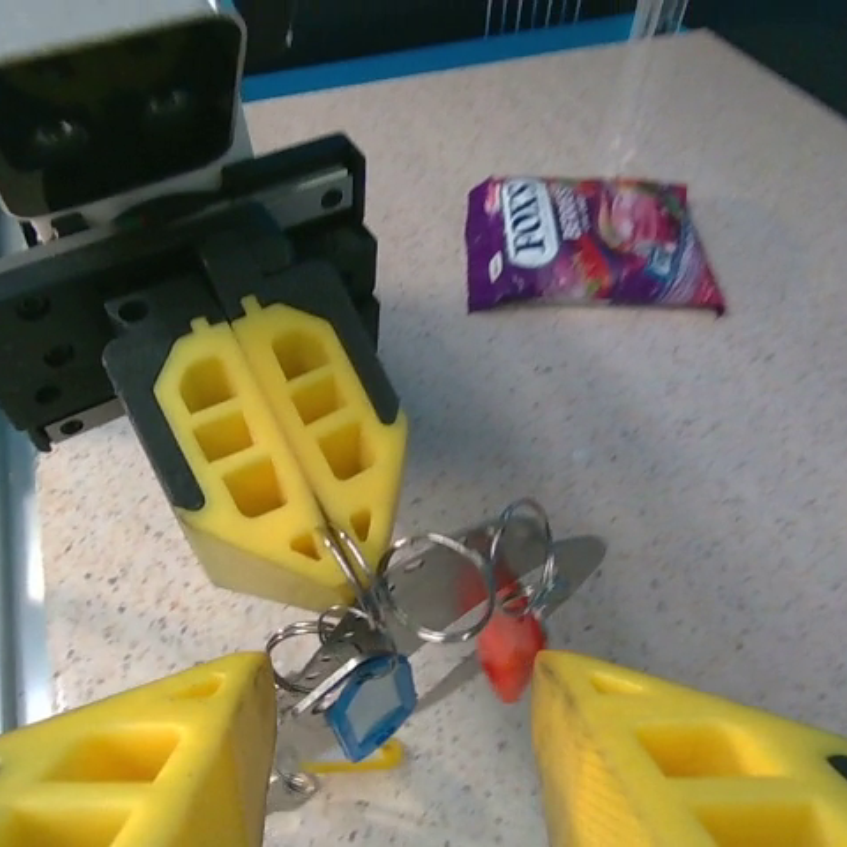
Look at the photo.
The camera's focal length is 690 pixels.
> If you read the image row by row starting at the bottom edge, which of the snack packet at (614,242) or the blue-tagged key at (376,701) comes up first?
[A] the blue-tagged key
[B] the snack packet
[A] the blue-tagged key
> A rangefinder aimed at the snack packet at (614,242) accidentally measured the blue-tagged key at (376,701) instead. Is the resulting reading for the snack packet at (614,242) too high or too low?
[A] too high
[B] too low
[B] too low
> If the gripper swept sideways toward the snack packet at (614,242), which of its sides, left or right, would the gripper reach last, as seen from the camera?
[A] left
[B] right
[B] right
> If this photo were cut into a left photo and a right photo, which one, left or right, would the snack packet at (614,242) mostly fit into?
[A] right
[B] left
[A] right
